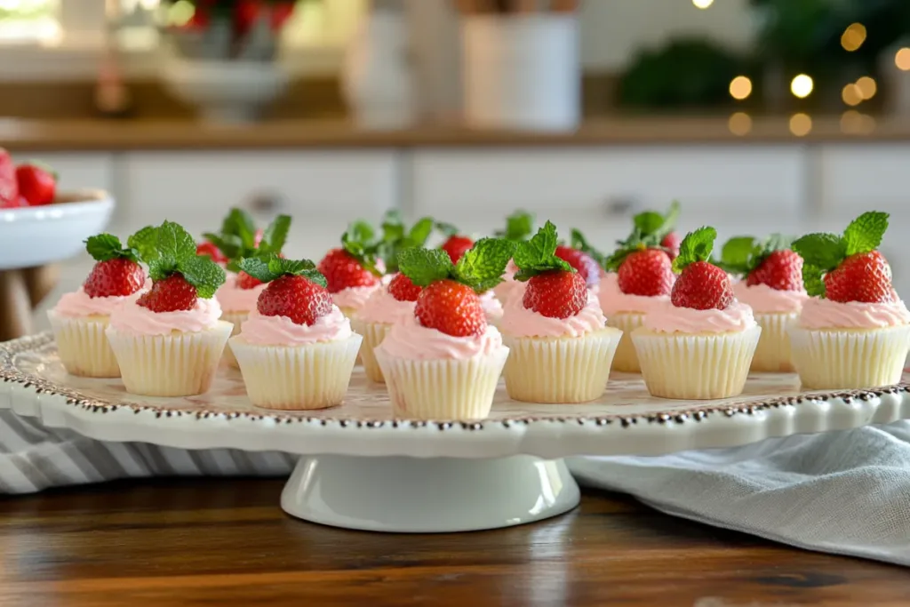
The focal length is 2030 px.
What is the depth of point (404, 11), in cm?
238.2
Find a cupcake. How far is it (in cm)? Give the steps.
Location: (554, 331)
Opposite edges: (539, 230), (567, 402)
Size in pixels = sqrt((567 - 539)**2 + (402 - 230)**2) = 174 px
Physical size ~ 9.3 cm
Depth = focal length * physical size / size in pixels = 2030 * 9.3 / 174 = 108.5 cm
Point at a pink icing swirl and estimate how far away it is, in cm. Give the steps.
Location: (436, 342)
Opposite edges: (382, 340), (504, 346)
Size in pixels = sqrt((504 - 382)**2 + (346 - 340)**2) = 122 px
Physical size ~ 6.2 cm
Depth = focal length * physical size / size in pixels = 2030 * 6.2 / 122 = 103.2 cm
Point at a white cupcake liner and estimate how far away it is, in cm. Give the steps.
Location: (443, 386)
Opposite edges: (387, 387), (498, 383)
Size in pixels = sqrt((498 - 387)**2 + (387 - 383)**2) = 111 px
Physical size ~ 5.6 cm
Depth = focal length * physical size / size in pixels = 2030 * 5.6 / 111 = 102.4 cm
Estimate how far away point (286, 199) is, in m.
2.103
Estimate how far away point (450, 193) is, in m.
2.104
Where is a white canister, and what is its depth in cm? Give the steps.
Location: (522, 71)
Opposite edges: (461, 38), (579, 101)
Size in pixels = sqrt((579 - 461)**2 + (101 - 38)**2) = 134 px
Physical size ~ 14.6 cm
Depth = focal length * physical size / size in pixels = 2030 * 14.6 / 134 = 221.2 cm
